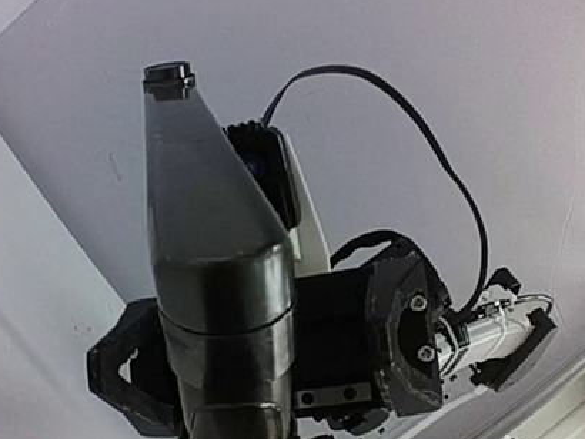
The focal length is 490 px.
the surface at x=199, y=310 camera range - 79 mm
the surface at x=197, y=334 camera range - 81 mm
the surface at x=196, y=270 camera range - 77 mm
the surface at x=34, y=399 camera range - 388 mm
